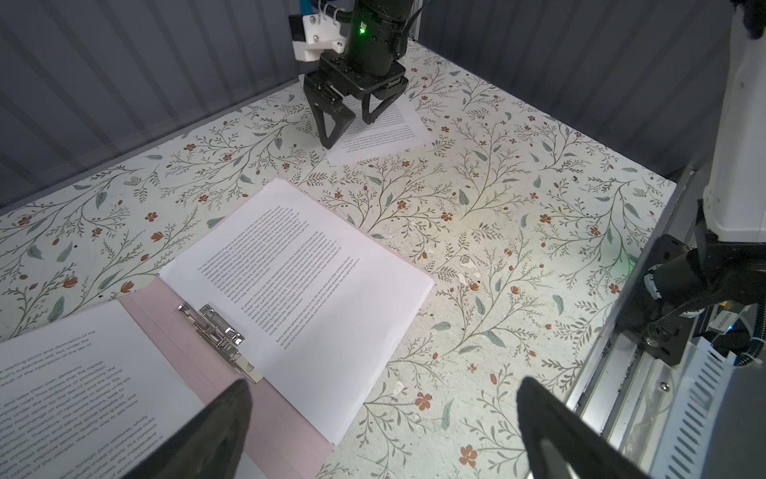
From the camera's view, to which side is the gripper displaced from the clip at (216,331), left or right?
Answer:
Right
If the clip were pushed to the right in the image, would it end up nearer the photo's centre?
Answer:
Yes
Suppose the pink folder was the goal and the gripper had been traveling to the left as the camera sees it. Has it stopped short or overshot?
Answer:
Stopped short
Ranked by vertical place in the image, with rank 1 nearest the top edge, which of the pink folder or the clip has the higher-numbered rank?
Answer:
The pink folder
